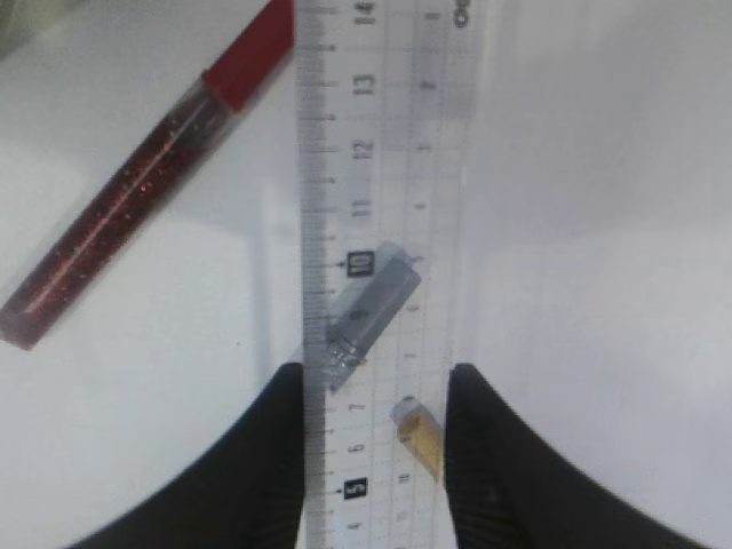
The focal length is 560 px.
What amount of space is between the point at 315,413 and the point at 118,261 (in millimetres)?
89

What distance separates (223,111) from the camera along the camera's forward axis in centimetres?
15.5

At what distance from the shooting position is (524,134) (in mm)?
177

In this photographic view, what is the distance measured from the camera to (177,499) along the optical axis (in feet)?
0.235

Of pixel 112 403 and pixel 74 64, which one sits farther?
pixel 112 403

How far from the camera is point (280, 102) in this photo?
0.541ft

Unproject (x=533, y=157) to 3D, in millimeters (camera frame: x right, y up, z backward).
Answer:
(53, 31, -180)

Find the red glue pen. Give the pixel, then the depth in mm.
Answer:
[137, 195], 158 mm

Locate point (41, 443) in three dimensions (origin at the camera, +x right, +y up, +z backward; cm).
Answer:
(-10.7, -6.2, -18.7)

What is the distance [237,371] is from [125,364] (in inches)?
1.39

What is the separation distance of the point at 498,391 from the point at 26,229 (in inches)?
6.38

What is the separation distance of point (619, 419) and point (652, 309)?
4.5cm

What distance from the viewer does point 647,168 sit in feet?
0.610

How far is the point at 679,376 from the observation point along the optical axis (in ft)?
0.695

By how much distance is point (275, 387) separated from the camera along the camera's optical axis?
10.5 cm

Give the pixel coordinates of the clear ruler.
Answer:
[382,170]

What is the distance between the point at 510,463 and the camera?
3.17 inches

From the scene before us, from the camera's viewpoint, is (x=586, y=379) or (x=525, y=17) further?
(x=586, y=379)

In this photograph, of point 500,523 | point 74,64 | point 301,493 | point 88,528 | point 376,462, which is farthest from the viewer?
point 88,528
